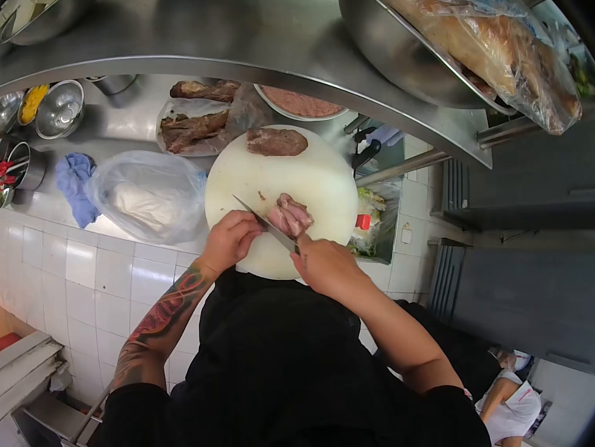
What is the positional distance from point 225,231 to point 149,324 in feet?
0.78

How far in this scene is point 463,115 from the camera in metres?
0.23

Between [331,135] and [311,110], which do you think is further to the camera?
[331,135]

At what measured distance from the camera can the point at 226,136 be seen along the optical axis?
541 mm

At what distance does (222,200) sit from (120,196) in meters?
0.31

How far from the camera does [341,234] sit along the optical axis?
0.57 m

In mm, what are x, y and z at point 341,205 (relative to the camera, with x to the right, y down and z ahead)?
(106, -44, 576)

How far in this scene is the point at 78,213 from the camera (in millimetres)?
479

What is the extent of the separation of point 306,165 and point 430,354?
47.4 cm

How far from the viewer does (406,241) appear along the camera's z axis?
1.75 meters

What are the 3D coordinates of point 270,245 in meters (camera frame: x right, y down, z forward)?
(-0.059, 0.049, 0.528)

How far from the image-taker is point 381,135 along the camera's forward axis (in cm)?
57.7

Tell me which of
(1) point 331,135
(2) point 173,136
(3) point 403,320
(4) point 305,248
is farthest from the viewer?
(1) point 331,135

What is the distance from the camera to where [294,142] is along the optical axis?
0.53 meters

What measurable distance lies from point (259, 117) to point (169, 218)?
1.186ft

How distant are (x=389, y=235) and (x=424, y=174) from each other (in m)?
1.10

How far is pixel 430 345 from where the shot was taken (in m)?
0.32

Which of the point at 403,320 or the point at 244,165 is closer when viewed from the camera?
the point at 403,320

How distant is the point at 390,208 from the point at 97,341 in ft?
6.31

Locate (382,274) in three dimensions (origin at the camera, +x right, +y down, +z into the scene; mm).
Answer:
(627, 362, 1663)

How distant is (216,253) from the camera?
45.7 cm

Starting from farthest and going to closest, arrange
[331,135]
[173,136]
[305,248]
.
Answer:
[331,135] > [173,136] > [305,248]

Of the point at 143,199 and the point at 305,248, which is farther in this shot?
the point at 143,199
